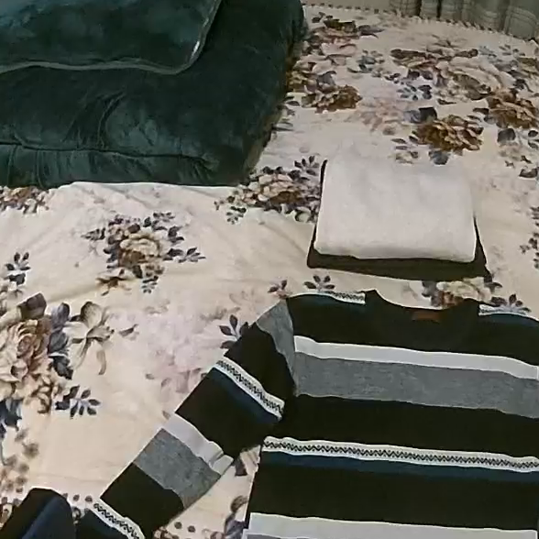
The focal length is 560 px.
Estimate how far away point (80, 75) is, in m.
1.00
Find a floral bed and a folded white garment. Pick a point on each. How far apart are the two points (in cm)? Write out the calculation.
Floral bed: pixel (7, 337), depth ≈ 84.2 cm
Folded white garment: pixel (397, 211), depth ≈ 91.6 cm
Difference in the image plane ≈ 67.9 cm
Depth difference = 91.6 - 84.2 = 7.4 cm
Distance = √(difference in the image plane² + depth difference²) = √(67.9² + 7.4²) = 68.3 cm
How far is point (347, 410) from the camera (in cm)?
76.8
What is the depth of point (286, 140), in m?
1.07
